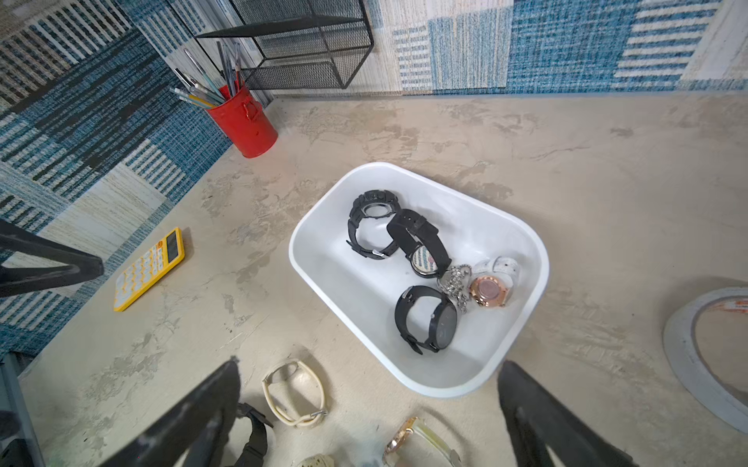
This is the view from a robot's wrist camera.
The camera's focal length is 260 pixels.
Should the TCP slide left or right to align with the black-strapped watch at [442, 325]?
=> Right
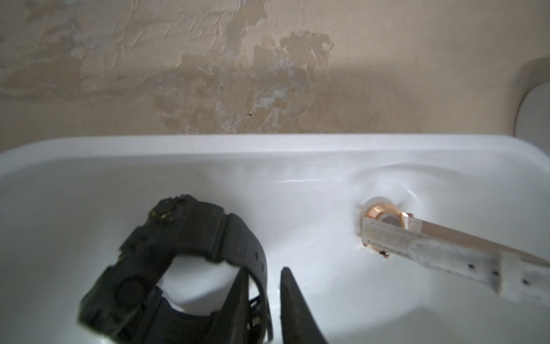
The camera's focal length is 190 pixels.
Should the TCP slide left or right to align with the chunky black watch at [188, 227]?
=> Left
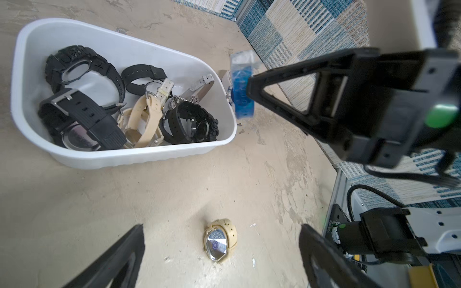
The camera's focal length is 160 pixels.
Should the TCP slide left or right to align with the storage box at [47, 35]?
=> Left
